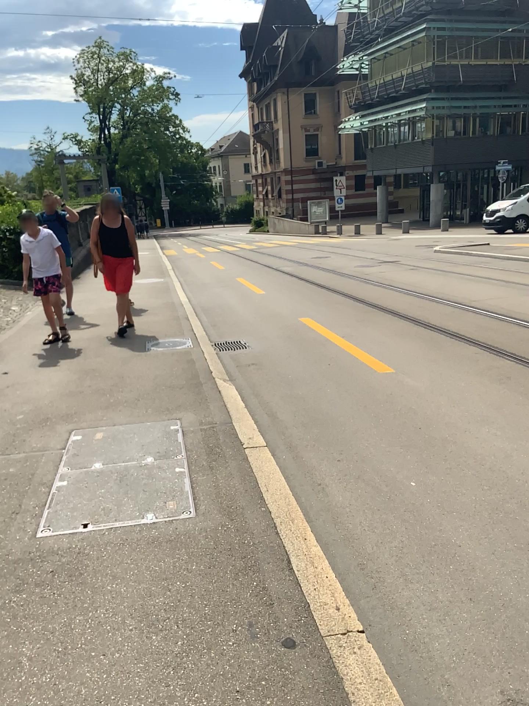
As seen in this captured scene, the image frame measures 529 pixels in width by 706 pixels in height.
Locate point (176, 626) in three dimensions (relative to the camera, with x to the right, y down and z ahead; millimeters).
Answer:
(-305, 983, 2076)

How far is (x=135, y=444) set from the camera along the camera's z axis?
147 inches

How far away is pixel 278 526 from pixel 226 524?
0.25 metres

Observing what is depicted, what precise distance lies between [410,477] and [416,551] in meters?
0.75

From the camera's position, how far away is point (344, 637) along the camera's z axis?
78.6 inches

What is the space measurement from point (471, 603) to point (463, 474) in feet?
3.77

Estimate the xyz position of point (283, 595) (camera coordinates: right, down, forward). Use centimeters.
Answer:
(8, 94, 223)

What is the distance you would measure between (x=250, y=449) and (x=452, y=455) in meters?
1.21

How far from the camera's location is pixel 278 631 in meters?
2.04

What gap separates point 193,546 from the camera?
8.45ft

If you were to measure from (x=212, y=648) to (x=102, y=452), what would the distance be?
73.7 inches

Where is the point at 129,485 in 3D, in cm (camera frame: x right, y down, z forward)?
(-72, 75, 318)

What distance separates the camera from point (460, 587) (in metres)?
2.33

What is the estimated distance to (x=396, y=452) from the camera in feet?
12.0

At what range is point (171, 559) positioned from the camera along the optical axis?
2.48m

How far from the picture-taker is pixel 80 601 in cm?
223

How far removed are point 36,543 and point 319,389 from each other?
2.76m

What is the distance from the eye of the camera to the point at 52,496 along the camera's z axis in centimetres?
307
